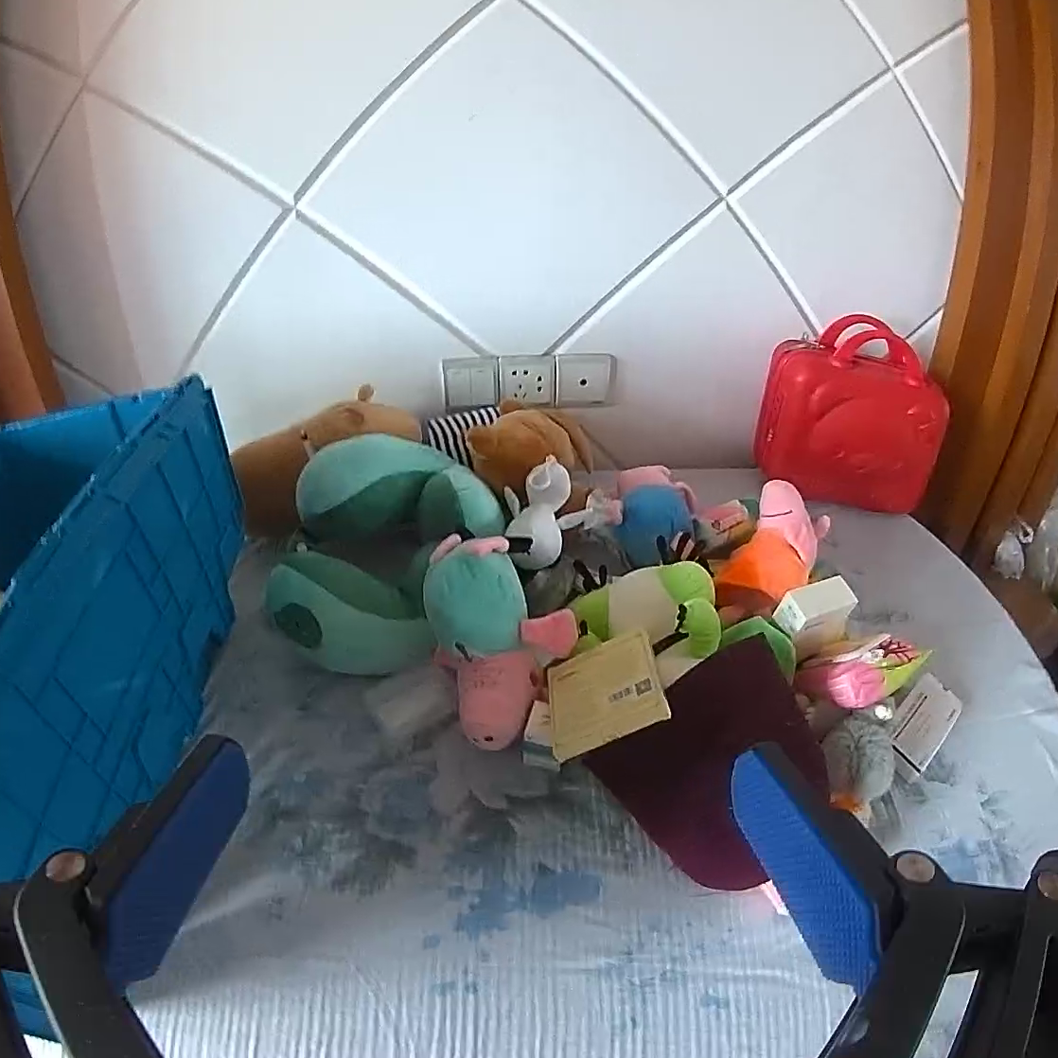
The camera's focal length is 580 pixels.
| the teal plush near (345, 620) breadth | 0.104 m |
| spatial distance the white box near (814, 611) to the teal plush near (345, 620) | 0.446 m |
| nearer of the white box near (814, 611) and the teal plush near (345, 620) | the white box |
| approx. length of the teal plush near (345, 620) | 0.180 m |
